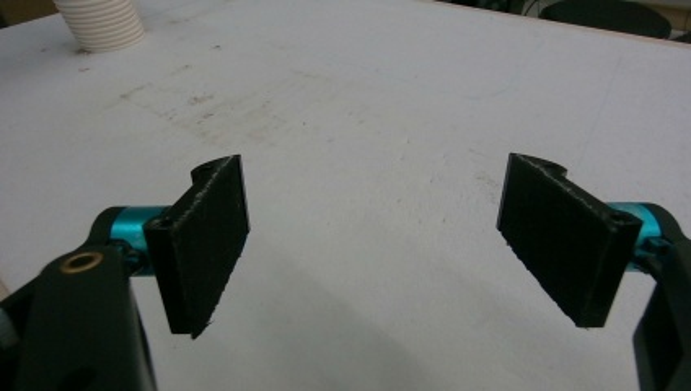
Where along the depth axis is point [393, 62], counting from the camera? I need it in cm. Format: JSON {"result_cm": 34.2}
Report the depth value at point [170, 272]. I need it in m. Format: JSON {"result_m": 0.073}
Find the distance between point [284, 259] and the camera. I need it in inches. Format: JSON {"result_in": 7.4}
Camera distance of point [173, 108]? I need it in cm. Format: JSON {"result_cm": 30.3}
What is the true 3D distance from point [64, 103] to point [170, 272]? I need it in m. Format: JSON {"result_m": 0.343}
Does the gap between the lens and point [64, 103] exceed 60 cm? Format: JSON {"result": false}
